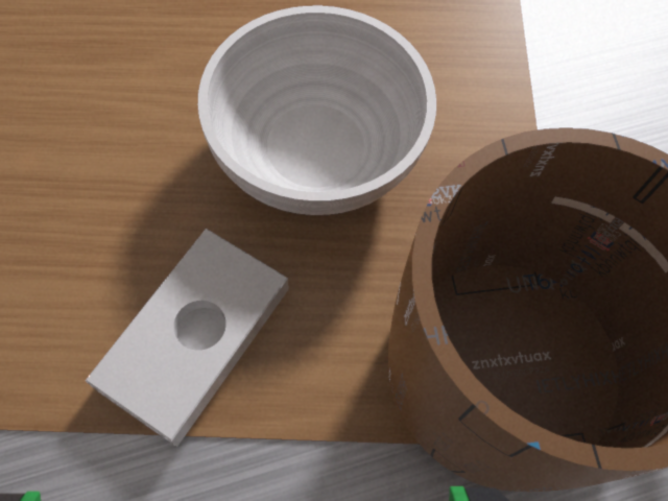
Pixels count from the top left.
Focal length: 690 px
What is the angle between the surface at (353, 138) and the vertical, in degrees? 90
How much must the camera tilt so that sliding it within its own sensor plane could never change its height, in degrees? 25
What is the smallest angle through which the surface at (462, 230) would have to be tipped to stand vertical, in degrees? 2
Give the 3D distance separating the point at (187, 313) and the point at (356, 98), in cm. 10.8
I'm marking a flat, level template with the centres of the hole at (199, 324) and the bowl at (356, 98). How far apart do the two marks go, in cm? 8.6
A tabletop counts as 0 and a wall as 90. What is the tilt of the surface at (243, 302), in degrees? 0
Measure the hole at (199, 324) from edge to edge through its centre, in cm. 1.7
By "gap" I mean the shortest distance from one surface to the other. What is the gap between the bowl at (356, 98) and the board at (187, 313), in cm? 1.8
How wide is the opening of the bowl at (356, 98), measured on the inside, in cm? 7.7
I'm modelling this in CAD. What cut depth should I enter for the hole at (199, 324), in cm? 0.8
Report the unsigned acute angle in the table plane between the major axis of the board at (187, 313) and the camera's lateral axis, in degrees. 58
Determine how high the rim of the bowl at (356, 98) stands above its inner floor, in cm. 3.1
